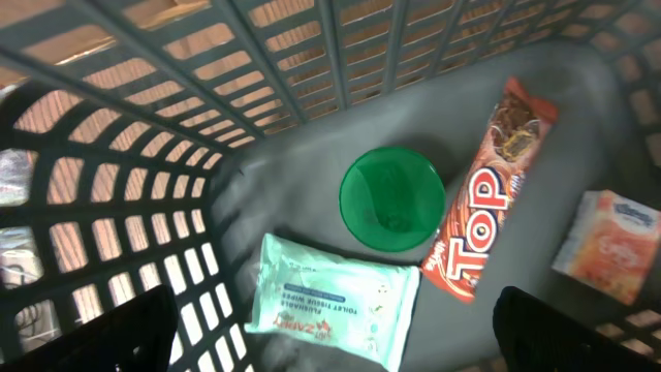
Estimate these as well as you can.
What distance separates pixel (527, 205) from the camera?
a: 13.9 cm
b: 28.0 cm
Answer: b
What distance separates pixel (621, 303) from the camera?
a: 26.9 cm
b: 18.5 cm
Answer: a
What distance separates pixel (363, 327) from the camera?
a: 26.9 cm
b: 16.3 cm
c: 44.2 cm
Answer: a
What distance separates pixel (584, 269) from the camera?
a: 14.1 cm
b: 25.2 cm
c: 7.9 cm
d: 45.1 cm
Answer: b
